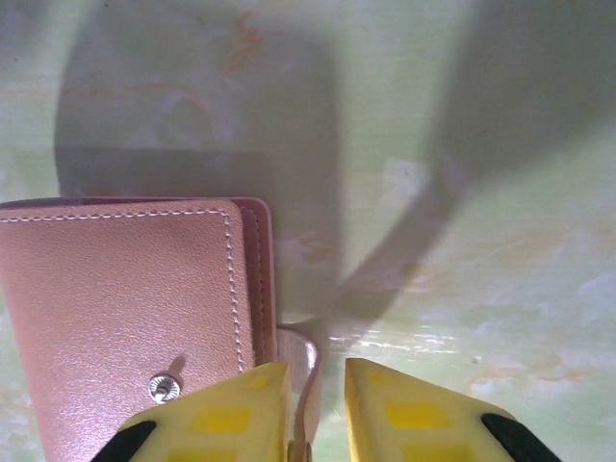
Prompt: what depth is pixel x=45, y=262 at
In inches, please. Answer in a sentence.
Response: Along the camera's viewing axis, pixel x=45, y=262 is 3.9 inches out.

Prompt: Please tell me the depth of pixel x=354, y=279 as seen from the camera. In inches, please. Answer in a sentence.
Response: The picture puts pixel x=354, y=279 at a depth of 4.3 inches.

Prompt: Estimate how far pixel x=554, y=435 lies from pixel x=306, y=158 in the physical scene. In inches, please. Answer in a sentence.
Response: The distance of pixel x=306, y=158 from pixel x=554, y=435 is about 4.4 inches.

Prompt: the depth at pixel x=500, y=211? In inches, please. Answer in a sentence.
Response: In this image, the depth of pixel x=500, y=211 is roughly 3.9 inches.

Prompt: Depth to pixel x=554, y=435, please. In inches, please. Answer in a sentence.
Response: The distance from the camera to pixel x=554, y=435 comes out to 4.4 inches.

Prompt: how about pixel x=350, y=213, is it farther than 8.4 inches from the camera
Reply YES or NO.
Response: NO

